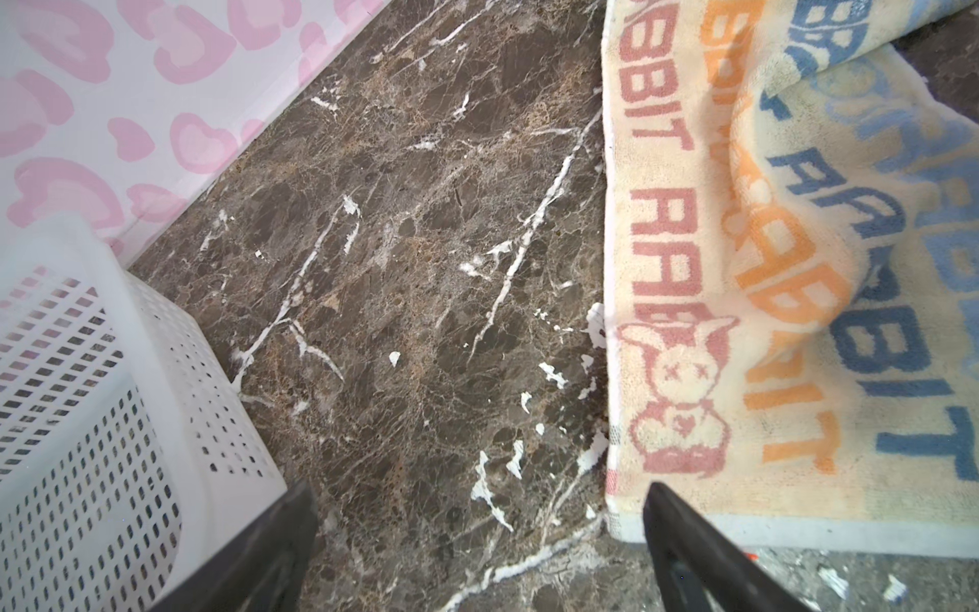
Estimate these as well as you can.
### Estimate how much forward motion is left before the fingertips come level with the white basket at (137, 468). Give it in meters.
0.129 meters along the approach axis.

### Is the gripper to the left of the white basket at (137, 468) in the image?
no

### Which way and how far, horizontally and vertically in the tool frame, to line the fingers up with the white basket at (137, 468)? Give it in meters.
Go 0.264 meters left and 0.141 meters down.

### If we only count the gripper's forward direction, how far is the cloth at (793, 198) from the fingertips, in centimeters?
Around 15.5 centimeters forward.

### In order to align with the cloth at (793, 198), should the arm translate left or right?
Looks like right.

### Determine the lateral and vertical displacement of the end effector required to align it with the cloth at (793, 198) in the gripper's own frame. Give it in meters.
Move the gripper 0.201 meters right and 0.047 meters up.

